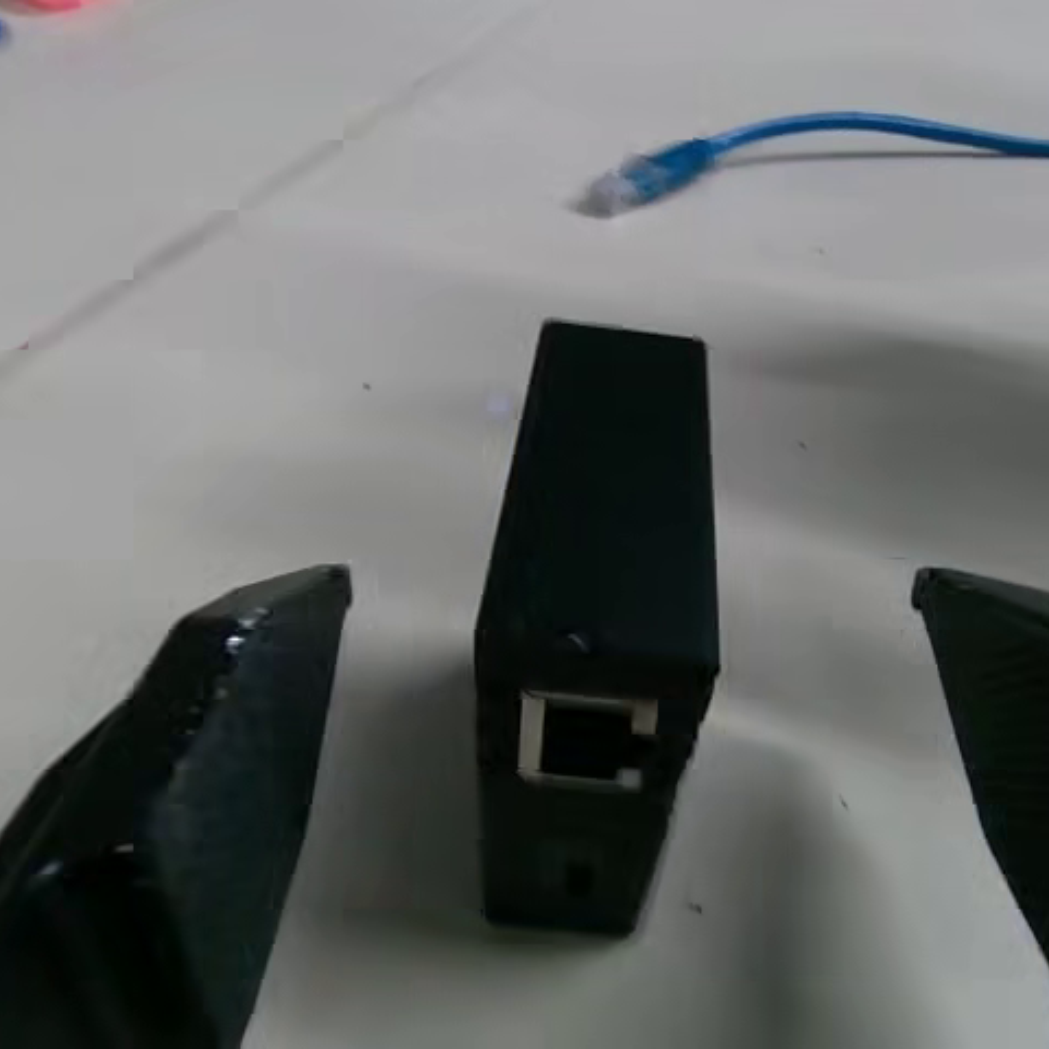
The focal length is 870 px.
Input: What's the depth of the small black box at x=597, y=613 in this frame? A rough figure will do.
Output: 7 centimeters, roughly.
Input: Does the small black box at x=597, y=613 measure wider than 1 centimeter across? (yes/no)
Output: yes
